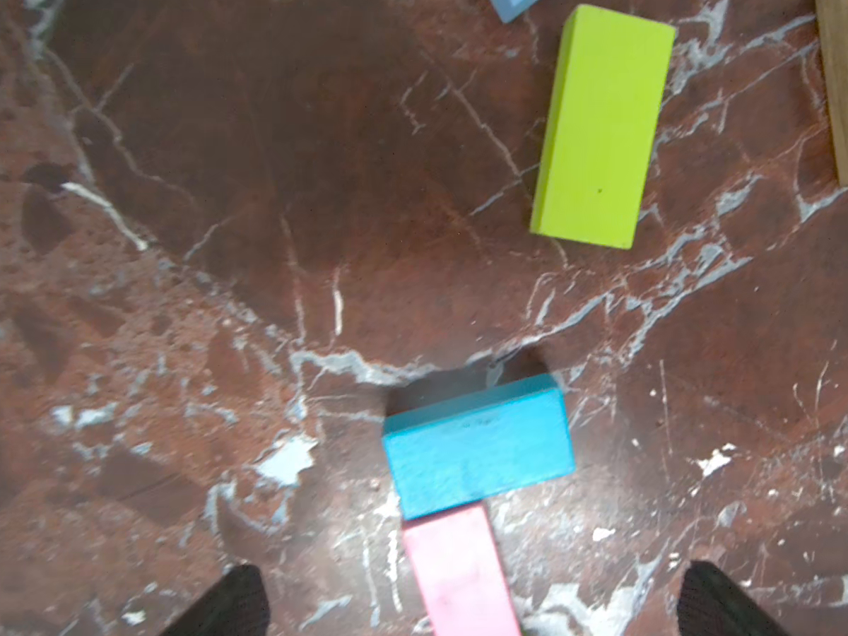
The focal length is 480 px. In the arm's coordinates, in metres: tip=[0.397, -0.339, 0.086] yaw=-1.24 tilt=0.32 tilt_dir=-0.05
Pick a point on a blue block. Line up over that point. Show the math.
Blue block: at (487, 443)
Where the gripper would land: (450, 452)
Offset right in the image ≈ 0.012 m
Offset up in the image ≈ 0.002 m
Image right, in the arm's axes = (cos(yaw), sin(yaw)) = (cos(-1.24), sin(-1.24)) = (0.325, -0.946)
Image up, in the arm's axes = (-sin(yaw), cos(yaw)) = (0.946, 0.325)
Move = offset right × image right + offset up × image up = 0.012 × (0.325, -0.946) + 0.002 × (0.946, 0.325) = (0.006, -0.011) m
New position = tip + move = (0.397, -0.339) + (0.006, -0.011) = (0.403, -0.350) m
Distance to move = √(0.006² + (-0.011)²) = 0.013 m
Lined up to begin with (within 0.02 m)? 0.013 < 0.02, so yes
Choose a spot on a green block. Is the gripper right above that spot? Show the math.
Green block: at (614, 49)
Where the gripper would land: (450, 452)
Offset right in the image ≈ 0.048 m
Offset up in the image ≈ 0.114 m
Image right, in the arm's axes = (cos(yaw), sin(yaw)) = (cos(-1.24), sin(-1.24)) = (0.325, -0.946)
Image up, in the arm's axes = (-sin(yaw), cos(yaw)) = (0.946, 0.325)
Move = offset right × image right + offset up × image up = 0.048 × (0.325, -0.946) + 0.114 × (0.946, 0.325) = (0.123, -0.008) m
New position = tip + move = (0.397, -0.339) + (0.123, -0.008) = (0.520, -0.347) m
Distance to move = √(0.123² + (-0.008)²) = 0.123 m
Lined up (within 0.02 m)? 0.123 ≥ 0.02, so no
